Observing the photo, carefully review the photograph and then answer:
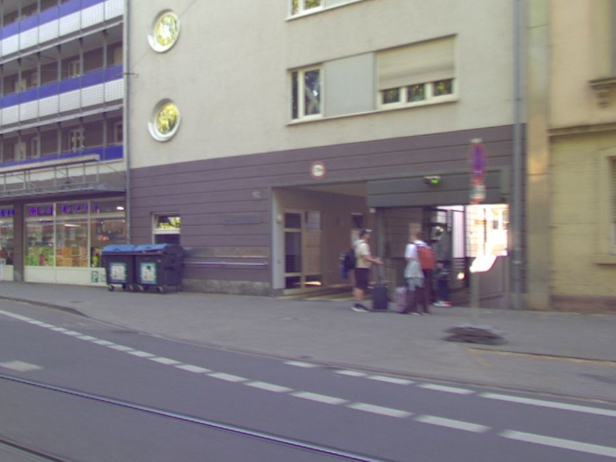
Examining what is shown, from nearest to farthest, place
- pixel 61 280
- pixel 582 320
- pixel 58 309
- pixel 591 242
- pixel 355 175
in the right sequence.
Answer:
pixel 582 320 < pixel 591 242 < pixel 58 309 < pixel 355 175 < pixel 61 280

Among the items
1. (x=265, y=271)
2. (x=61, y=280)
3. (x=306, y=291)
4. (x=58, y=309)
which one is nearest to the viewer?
(x=58, y=309)

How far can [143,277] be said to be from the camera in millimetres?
18907

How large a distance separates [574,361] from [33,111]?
24.0 metres

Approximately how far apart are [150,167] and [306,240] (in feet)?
17.8

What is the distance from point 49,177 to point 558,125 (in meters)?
16.9

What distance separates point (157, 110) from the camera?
20.4 meters

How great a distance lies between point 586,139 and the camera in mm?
14128

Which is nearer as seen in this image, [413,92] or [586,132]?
[586,132]

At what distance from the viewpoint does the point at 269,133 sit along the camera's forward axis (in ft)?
59.0

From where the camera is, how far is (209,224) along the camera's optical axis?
19.0m

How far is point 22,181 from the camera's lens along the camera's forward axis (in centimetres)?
2393

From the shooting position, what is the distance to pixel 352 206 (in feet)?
71.6

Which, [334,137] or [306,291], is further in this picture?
[306,291]

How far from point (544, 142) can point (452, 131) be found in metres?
1.87

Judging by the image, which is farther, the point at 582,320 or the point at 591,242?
the point at 591,242

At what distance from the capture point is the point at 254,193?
18.1m

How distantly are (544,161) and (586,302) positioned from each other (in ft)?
9.37

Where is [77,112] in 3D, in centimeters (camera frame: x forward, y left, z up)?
(2320, 850, 428)

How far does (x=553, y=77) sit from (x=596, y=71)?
2.47 ft

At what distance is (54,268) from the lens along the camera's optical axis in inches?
906

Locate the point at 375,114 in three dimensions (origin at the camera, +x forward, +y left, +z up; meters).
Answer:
(16.37, -1.55, 2.75)

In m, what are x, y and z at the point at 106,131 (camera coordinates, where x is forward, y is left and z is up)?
(24.17, 7.70, 3.73)
